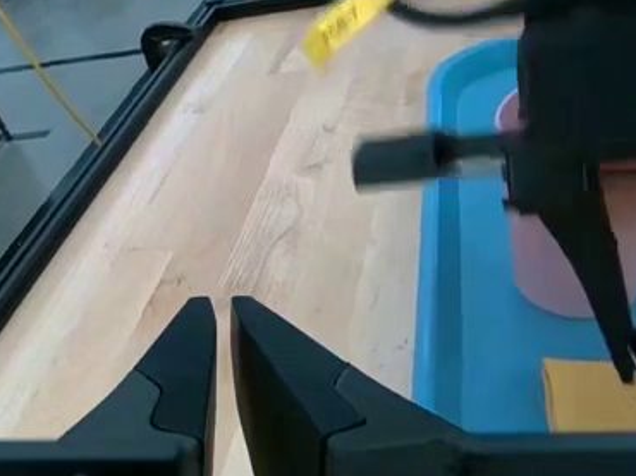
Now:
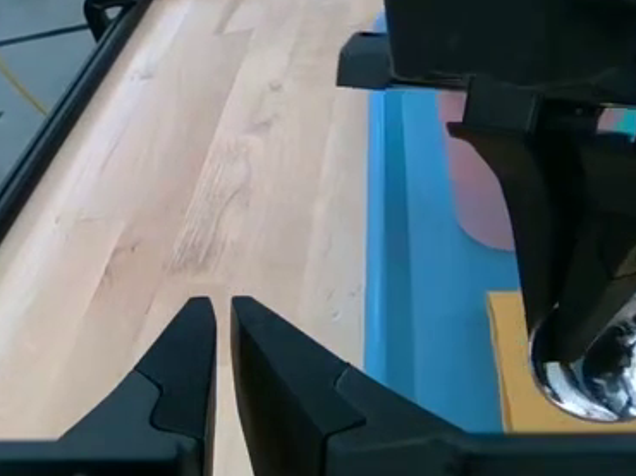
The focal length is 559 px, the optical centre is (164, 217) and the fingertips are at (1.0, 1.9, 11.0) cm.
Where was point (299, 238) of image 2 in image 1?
[347, 285]
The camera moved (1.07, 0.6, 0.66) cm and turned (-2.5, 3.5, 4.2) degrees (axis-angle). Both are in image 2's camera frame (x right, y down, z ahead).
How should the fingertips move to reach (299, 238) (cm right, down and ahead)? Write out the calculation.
In image 1: (347, 285)
Lens distortion: small
With the camera's turn undone = (347, 285) rotated by (2.5, -3.5, -4.2) degrees = (313, 247)
Disparity in x = 313 - 299 = 14 px
Pixels from centre = 313 - 164 = 149 px
Depth = (focal length * move right - pixels from centre * move ahead) / disparity = (559 * 1.07 - 149 * 0.66) / 14 = (598.13 - 98.34) / 14 = 499.79 / 14 = 35.7 cm
Right of the camera = (x - centre x) * depth / focal length = (299 - 164) * 35.7 / 559 = 8.6 cm
Down from the camera = (y - centre y) * depth / focal length = (238 - 217) * 35.7 / 559 = 1.3 cm
Offset = (right, down, depth) - fingertips = (8.6, 1.3, 35.7) - (1.0, 1.9, 11.0) = (7.6, -0.6, 24.7) cm
If I closed now, would that point be between the fingertips? no
